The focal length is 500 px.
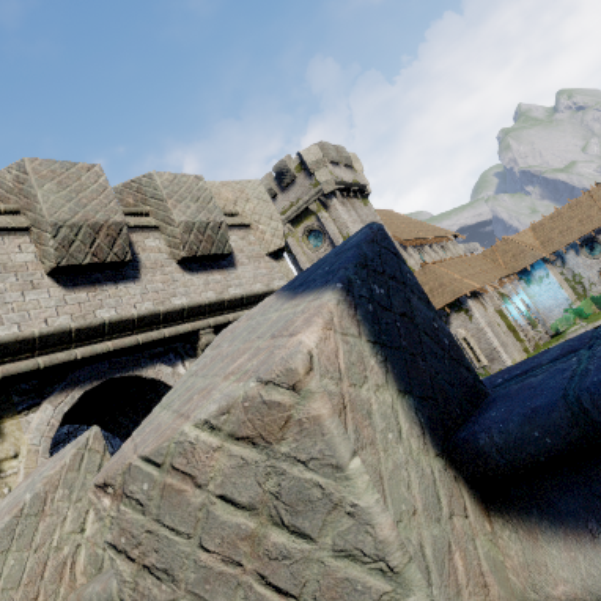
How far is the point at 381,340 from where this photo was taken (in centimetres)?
197

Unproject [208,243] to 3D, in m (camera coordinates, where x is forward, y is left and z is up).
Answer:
(9.49, 1.79, 1.14)

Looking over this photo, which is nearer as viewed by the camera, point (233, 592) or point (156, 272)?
point (233, 592)

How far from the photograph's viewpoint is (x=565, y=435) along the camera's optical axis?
169 cm

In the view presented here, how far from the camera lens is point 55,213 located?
695 cm

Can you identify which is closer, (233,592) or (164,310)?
(233,592)

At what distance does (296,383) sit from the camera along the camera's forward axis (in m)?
1.56

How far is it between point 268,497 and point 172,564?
0.59 meters

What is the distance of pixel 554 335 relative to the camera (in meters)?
47.1

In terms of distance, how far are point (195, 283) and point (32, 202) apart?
3178 millimetres

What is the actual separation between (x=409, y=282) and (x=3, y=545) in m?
3.11

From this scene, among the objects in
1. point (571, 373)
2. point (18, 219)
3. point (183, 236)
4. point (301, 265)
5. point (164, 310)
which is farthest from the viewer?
point (301, 265)

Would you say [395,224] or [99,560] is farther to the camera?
[395,224]

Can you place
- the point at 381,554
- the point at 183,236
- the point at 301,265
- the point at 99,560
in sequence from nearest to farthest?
the point at 381,554 → the point at 99,560 → the point at 183,236 → the point at 301,265

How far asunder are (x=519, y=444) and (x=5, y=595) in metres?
3.27

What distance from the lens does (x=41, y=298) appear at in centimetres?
678

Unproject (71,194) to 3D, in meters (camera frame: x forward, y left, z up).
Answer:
(7.33, 3.53, 1.65)

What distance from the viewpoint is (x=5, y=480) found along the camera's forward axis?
5.95 m

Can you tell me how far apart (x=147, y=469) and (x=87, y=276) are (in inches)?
245

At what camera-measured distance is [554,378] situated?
2049mm

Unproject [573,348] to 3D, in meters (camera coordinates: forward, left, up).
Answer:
(2.53, -1.27, -0.20)

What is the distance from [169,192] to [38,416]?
4464 mm

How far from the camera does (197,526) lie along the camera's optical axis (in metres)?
1.87
